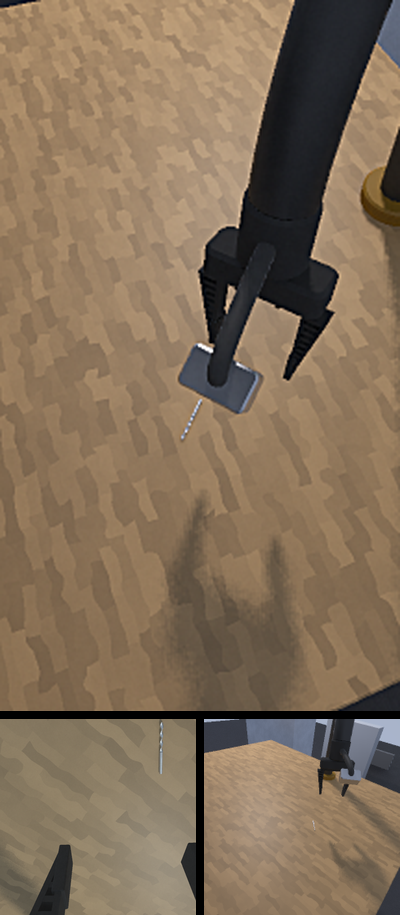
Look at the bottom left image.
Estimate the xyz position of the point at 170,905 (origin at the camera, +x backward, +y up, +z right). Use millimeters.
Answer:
(-311, -133, 108)

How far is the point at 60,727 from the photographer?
19.1 centimetres

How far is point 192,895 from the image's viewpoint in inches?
11.79

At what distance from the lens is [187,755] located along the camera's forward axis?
201mm

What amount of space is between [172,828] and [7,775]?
0.19m

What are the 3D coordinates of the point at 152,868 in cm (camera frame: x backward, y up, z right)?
(-27.5, -6.9, 7.2)

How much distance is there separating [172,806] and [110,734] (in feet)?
0.34

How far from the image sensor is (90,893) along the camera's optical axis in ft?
0.99

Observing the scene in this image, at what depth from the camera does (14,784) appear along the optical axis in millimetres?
220

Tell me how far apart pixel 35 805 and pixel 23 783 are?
2.7cm

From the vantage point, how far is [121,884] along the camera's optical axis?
0.954ft

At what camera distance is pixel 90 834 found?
9.81 inches

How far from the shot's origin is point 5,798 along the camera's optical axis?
0.748ft

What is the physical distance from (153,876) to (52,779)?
18.3 cm

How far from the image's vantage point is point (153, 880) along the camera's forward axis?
0.28 metres

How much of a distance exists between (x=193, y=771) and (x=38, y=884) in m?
0.24

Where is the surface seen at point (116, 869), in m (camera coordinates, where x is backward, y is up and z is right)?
(-0.277, -0.071, 0.025)
